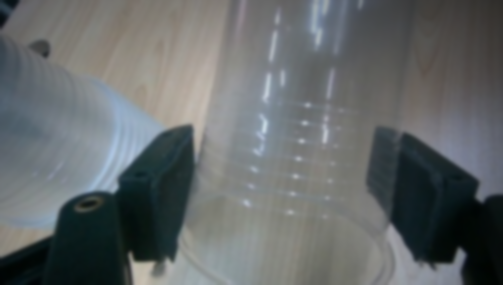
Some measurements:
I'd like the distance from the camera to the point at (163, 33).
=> Roughly 0.271 m from the viewpoint.
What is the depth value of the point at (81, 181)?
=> I'd say 0.109 m.
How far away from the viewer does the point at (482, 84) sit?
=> Around 0.172 m.
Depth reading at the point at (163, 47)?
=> Depth: 0.264 m.
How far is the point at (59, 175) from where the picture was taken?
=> I'd estimate 0.103 m.
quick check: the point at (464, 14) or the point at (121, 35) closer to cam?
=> Closer: the point at (464, 14)
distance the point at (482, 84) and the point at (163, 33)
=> 0.260 m
